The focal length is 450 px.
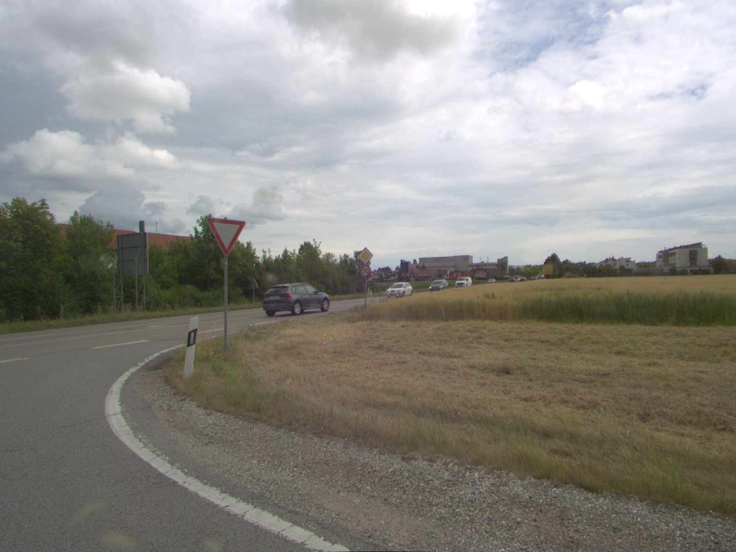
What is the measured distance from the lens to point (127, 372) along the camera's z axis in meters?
7.85

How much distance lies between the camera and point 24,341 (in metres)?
14.3

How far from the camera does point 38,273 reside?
27.7 metres

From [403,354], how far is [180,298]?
3220cm

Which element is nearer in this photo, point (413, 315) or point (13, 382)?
point (13, 382)

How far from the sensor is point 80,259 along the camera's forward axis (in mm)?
35441

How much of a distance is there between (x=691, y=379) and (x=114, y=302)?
33.7 metres

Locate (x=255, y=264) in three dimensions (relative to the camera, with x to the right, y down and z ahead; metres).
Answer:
(-11.79, -1.16, 47.84)

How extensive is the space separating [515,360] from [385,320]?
28.0 feet

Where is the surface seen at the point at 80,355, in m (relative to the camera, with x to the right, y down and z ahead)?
(-6.28, 1.67, 9.97)

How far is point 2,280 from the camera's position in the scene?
1086 inches

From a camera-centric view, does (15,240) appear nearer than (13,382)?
No

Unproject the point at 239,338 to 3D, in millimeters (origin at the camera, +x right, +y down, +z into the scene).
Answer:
(-3391, 1603, 12013)

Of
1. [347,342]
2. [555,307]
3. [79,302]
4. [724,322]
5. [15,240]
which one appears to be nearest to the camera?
[347,342]

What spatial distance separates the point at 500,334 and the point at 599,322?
444 cm

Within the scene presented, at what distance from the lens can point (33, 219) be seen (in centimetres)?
2890

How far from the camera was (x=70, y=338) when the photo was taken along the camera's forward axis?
14453 millimetres

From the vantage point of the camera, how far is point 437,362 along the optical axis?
28.0 feet

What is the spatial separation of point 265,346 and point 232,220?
3.30 metres

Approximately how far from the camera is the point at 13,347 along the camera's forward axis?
1221 centimetres

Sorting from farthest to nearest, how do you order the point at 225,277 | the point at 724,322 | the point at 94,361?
the point at 225,277
the point at 724,322
the point at 94,361

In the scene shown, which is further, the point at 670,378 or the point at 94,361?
the point at 94,361

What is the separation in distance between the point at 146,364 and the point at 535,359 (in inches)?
302
